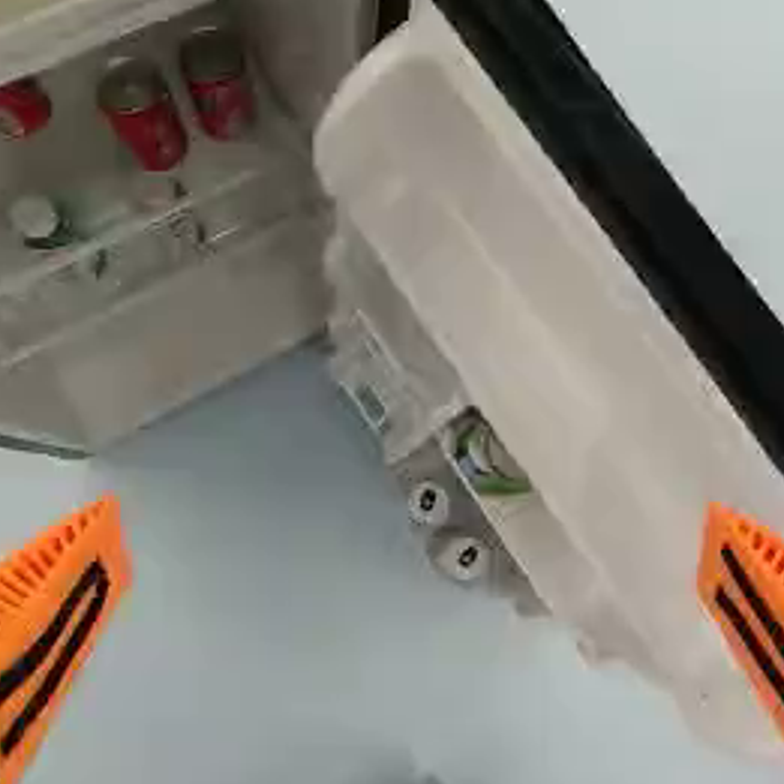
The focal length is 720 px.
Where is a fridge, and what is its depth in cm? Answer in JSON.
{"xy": [416, 70], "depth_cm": 34.3}
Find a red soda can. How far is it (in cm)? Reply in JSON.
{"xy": [133, 94], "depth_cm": 58.1}
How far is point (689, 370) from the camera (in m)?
0.311
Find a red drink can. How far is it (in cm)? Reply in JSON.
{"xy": [214, 49], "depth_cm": 60.6}
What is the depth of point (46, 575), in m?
0.143
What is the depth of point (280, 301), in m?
1.010
